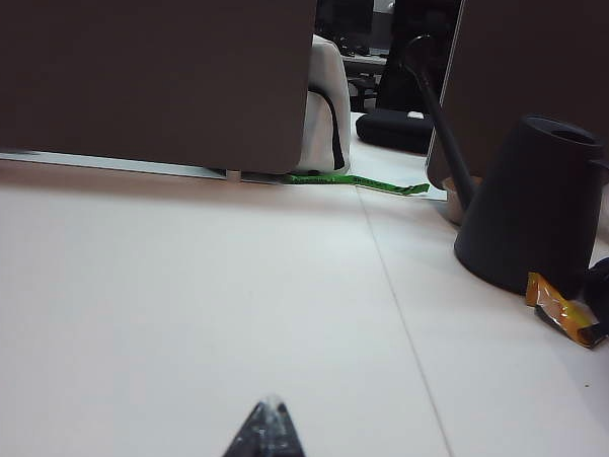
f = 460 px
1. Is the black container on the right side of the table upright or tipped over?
Upright
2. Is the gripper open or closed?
I can't tell for sure, because only a dark, blurry tip shows at the bottom edge.
3. I need the actual distance from the orange wrapper at pixel <561, 309> to the surface at <321, 142>, not the on-screen one. Give it in centimeters.
44.5 centimetres.
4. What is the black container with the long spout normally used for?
It is normally used for watering plants.
